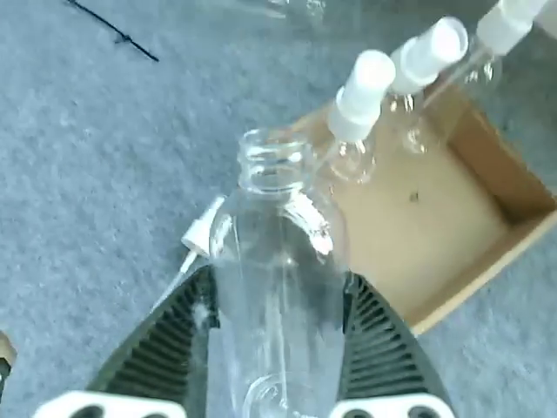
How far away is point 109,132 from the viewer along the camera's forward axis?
29.1cm

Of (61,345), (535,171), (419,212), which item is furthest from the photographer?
(535,171)

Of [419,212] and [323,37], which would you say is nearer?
[419,212]

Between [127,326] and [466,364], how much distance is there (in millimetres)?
226

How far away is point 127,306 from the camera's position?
0.25m

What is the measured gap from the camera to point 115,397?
0.241 feet

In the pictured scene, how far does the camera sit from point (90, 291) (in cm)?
25.4

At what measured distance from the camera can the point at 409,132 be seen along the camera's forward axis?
32.0cm

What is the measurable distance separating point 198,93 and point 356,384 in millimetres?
274

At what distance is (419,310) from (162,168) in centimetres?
20.5

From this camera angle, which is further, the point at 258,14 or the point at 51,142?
the point at 258,14

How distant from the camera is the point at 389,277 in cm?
27.9

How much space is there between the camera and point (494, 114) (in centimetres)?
34.2

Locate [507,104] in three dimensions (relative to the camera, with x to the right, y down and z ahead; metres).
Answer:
(0.193, -0.092, 0.347)

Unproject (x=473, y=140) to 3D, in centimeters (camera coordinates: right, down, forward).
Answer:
(14.3, -5.4, 30.6)

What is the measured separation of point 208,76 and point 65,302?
19.5 centimetres

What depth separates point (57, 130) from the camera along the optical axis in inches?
11.31

